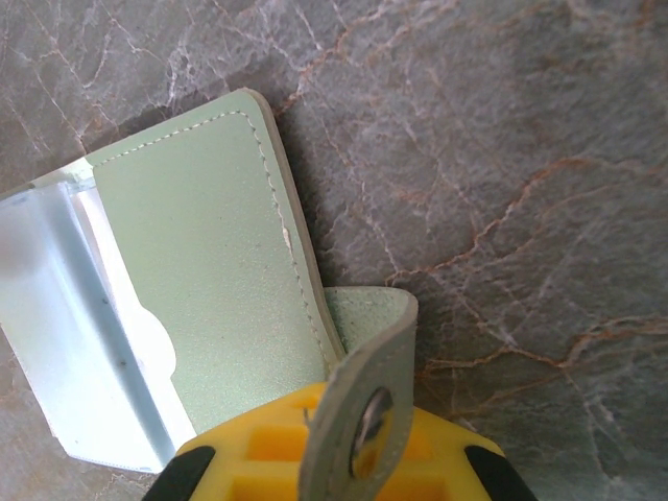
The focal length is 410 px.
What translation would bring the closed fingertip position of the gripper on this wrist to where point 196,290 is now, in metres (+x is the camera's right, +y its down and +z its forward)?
(-0.034, -0.025, 0.003)

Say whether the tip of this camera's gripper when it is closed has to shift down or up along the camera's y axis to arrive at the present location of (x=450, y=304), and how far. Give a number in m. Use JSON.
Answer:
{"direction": "up", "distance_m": 0.025}

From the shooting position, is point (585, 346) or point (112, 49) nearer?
point (585, 346)

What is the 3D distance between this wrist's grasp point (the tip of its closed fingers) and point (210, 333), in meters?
0.035

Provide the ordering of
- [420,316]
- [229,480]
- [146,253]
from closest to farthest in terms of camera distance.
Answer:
[229,480]
[420,316]
[146,253]

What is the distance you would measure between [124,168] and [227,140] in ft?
0.108

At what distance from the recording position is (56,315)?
128 millimetres

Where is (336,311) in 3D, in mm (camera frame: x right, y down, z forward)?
(0, 13, 84)

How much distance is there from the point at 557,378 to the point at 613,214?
29mm

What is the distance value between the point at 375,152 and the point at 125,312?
88mm

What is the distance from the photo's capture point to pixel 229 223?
0.279 feet

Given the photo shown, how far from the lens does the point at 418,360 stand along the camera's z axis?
0.081 m

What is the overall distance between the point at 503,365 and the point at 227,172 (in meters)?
0.063

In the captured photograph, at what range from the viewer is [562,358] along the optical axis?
67 mm

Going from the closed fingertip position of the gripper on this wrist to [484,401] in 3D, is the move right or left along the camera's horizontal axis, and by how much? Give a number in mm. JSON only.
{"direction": "right", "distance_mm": 27}

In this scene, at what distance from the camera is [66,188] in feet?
0.359

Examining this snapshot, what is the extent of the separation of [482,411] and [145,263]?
84mm

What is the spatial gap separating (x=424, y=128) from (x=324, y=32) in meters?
0.024

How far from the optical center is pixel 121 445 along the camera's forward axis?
13.8cm

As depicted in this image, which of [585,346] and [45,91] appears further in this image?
[45,91]

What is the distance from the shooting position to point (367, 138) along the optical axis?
0.071 metres

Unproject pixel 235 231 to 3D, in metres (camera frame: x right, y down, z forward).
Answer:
(-0.021, -0.003, 0.085)

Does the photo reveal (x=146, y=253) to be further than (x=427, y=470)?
Yes

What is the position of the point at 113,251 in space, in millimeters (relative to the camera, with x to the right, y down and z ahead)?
(-60, 1, 108)

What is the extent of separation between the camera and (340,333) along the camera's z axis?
0.279 feet

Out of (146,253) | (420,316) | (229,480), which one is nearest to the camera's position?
(229,480)

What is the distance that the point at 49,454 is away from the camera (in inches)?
9.09
